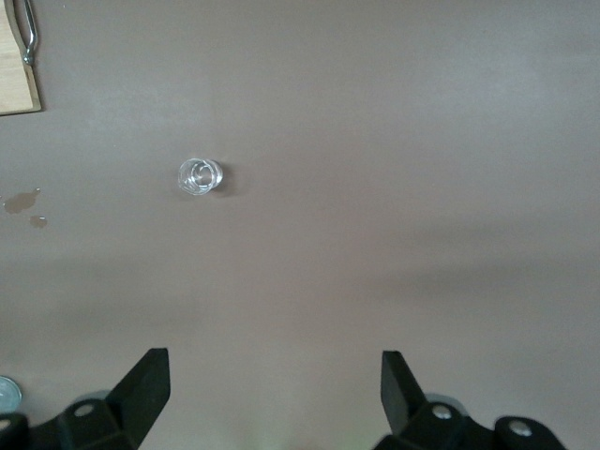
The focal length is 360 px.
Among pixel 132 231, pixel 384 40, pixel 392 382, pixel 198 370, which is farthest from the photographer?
pixel 198 370

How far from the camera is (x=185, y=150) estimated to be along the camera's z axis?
53.1 cm

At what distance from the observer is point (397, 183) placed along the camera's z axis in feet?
1.766

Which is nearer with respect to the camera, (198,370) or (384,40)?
(384,40)

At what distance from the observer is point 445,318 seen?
0.581 m

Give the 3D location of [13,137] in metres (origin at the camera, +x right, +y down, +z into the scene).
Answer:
(-0.425, -0.131, 0.529)

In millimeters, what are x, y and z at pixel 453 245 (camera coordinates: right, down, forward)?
(232, 29, 557)

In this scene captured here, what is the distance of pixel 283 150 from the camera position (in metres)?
0.530

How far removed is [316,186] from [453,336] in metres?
0.331

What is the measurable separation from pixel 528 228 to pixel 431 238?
0.148 metres

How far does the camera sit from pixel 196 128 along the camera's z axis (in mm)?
525

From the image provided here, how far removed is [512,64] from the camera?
0.503m

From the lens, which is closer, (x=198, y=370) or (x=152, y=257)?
(x=152, y=257)

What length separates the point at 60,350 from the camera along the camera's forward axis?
0.599m

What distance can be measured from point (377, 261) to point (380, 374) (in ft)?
0.651

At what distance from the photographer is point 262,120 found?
52.2 centimetres

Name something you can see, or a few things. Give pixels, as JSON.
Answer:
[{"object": "tiny clear glass tumbler", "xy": [199, 176]}]

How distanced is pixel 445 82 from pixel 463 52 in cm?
4.5
